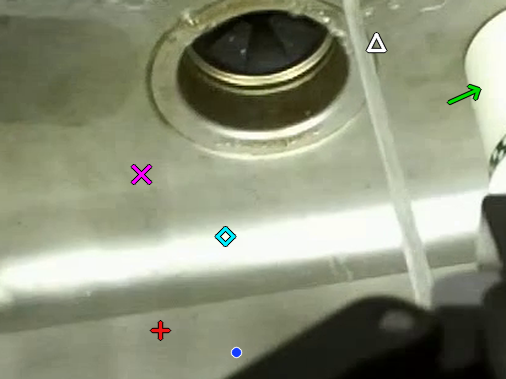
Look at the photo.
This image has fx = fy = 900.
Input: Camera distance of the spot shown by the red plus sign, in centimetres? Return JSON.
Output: {"result_cm": 53.1}
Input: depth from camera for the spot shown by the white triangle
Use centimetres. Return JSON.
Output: {"result_cm": 42.4}
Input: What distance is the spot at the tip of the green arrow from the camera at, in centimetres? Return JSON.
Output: {"result_cm": 41.0}
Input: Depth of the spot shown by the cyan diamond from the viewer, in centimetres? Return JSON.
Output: {"result_cm": 53.0}
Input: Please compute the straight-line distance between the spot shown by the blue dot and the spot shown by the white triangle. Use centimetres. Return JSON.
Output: {"result_cm": 19.7}
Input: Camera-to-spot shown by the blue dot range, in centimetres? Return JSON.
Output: {"result_cm": 51.4}
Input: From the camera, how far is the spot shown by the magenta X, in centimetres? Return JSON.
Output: {"result_cm": 48.6}
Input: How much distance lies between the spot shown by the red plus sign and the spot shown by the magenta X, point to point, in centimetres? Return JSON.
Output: {"result_cm": 9.9}
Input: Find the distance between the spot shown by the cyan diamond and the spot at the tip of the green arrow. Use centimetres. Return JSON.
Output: {"result_cm": 18.5}
